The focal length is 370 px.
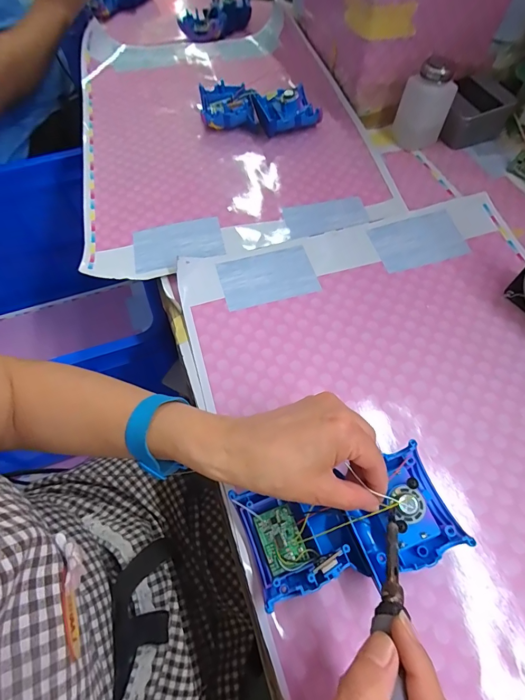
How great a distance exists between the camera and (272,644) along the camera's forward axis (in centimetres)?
26.2

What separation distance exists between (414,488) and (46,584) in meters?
0.25

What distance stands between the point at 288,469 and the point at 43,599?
0.15 m

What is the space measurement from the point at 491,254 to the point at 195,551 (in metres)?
0.50

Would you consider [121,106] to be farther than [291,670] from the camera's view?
Yes

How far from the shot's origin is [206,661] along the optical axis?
1.334 ft

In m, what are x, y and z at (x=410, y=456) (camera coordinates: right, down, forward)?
(0.121, 0.087, 0.300)

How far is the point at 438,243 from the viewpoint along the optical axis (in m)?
0.45

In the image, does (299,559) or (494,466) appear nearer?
(299,559)

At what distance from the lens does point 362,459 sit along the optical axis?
0.24 meters

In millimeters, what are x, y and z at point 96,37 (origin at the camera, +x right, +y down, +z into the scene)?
(-284, -534, 627)

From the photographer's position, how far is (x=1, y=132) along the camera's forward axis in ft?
2.42

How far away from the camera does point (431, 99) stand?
49.8 centimetres

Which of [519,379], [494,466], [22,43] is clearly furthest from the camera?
[22,43]

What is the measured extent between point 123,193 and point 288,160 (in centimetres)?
23.7

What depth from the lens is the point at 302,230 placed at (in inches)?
18.15

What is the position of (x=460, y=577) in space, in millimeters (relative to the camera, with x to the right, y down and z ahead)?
(152, 175, 282)

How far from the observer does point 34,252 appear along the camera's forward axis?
891 mm

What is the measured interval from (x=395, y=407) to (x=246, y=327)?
171mm

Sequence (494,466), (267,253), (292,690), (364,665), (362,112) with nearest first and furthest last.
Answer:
(364,665)
(292,690)
(494,466)
(267,253)
(362,112)

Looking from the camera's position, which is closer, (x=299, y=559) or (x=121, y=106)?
(x=299, y=559)

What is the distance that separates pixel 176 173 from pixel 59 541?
472 mm

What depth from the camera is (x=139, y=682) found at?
1.048 feet
